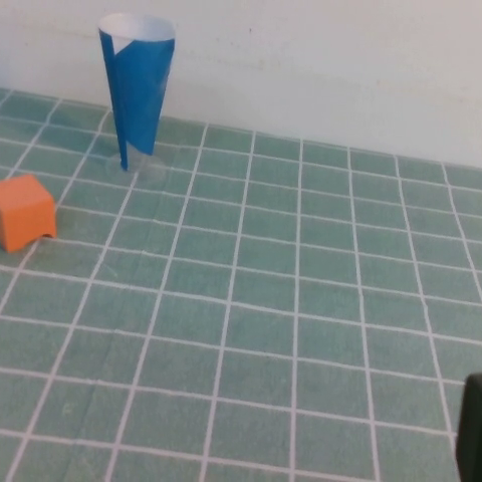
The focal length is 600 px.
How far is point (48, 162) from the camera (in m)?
0.524
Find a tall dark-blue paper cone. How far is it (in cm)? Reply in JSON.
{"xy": [137, 84], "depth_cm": 48.4}
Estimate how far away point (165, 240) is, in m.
0.475
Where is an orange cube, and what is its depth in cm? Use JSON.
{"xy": [18, 211], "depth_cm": 42.7}
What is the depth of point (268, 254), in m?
0.484
